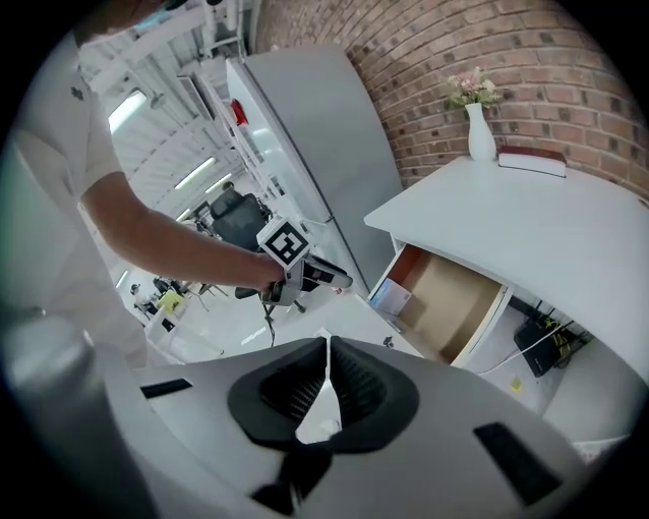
- Tell me the distance from the viewpoint to the drawer located at <451, 305>. Answer in a sentence.
- Measured from the camera, the drawer located at <451, 305> is 0.349 metres away.
- From the camera's point of view, how much farther is the spot at <397, 163> than the spot at <273, 229>? Answer in a sentence.
- The depth gap between the spot at <273, 229> and the farther spot at <397, 163> is 0.616 metres.
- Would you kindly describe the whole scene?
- A person in a white top is holding a handheld device with a black-and-white marker on it in a bright indoor space. On the right, a white piece of furniture stands against a brick wall, near a tall grey cabinet that looks like a refrigerator. Office chairs and ceiling lights can be seen in the background.
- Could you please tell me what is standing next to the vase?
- A book-like stack with a dark red top
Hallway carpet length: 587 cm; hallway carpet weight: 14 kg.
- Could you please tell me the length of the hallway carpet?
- The hallway carpet is 587 cm long.
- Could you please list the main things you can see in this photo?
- Brick wall, white table, drawer, vase, books, fridge-like cabinet, person, gripper
- Compute the depth of the spot at <402, 313> in camera coordinates. Answer in a sentence.
- Along the camera's viewing axis, the spot at <402, 313> is 0.460 metres out.
